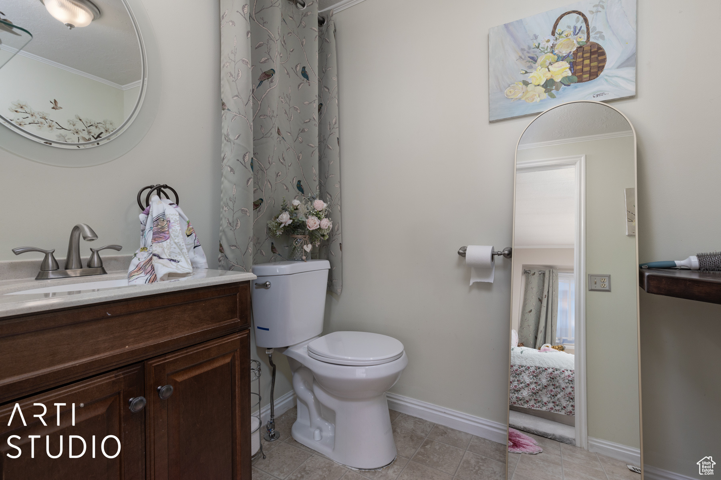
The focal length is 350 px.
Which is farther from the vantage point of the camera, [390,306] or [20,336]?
[390,306]

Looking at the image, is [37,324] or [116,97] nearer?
[37,324]

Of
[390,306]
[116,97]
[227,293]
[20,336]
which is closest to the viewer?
[20,336]

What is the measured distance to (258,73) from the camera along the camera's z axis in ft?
5.81

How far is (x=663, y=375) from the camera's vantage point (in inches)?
54.3

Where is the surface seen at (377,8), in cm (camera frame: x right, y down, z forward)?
(10, -137, 205)

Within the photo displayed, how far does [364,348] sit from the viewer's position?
1.59 meters

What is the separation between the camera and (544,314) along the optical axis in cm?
148

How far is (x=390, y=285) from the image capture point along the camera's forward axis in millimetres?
2016

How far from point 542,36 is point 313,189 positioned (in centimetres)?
135

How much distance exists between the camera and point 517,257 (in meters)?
1.59

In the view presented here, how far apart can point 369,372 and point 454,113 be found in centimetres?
134

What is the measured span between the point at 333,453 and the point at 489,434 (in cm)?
78

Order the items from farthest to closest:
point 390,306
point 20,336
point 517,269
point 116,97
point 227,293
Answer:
point 390,306 → point 517,269 → point 116,97 → point 227,293 → point 20,336

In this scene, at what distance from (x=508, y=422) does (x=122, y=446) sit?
1439 mm

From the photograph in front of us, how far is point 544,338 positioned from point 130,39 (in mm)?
2018

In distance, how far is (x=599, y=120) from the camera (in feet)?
4.77

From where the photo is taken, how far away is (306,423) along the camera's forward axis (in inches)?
69.4

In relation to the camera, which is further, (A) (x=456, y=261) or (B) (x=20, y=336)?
(A) (x=456, y=261)

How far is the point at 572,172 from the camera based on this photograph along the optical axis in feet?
4.84

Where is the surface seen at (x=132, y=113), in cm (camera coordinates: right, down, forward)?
(-86, -48, 132)

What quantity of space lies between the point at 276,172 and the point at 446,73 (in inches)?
41.1

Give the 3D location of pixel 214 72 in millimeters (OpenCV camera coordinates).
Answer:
(-682, -781, 1625)
